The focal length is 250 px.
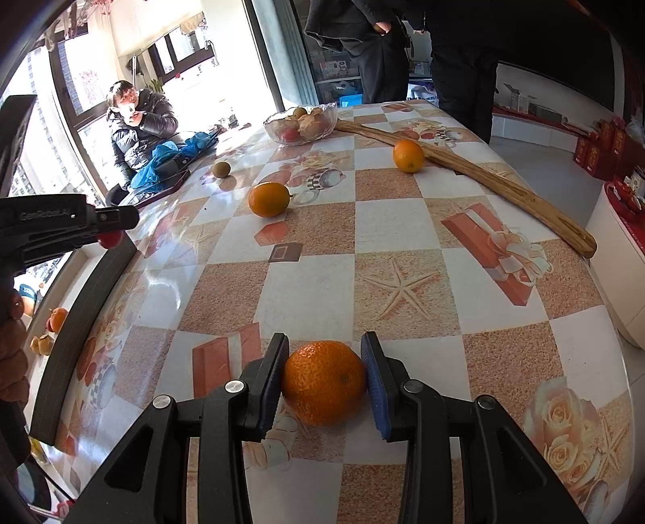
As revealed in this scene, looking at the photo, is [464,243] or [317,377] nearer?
[317,377]

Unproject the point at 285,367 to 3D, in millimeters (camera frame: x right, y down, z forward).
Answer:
(-16, 38, 97)

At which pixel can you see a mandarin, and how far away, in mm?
(325, 381), 89 mm

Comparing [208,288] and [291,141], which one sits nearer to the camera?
[208,288]

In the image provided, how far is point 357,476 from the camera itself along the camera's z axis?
0.09 meters

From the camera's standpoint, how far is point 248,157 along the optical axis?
1.207 feet

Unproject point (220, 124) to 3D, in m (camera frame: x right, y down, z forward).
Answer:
(-0.549, -0.787, 1.043)

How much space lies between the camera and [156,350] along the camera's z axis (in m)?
0.15

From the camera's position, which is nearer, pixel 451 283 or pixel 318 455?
pixel 318 455

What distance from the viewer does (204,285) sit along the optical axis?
0.603 ft

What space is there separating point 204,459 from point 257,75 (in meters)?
1.70

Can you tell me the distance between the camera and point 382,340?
0.424 ft

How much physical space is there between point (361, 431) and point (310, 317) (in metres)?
0.07

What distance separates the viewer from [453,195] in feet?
0.65

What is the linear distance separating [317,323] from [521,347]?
122mm

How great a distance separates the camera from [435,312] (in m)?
0.13

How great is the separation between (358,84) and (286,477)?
1992 mm

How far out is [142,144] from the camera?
3.305 ft
